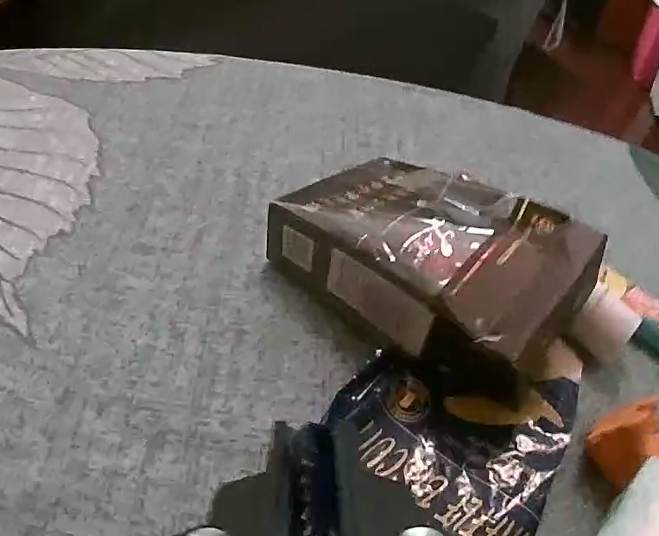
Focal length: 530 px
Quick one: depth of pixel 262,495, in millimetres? 91 millimetres
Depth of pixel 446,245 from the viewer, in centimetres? 14.5 centimetres
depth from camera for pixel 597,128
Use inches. 61.3 inches
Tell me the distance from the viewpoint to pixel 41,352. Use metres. 0.135 metres
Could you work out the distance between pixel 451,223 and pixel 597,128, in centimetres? 170.6 centimetres
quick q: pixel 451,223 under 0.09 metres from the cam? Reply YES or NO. NO
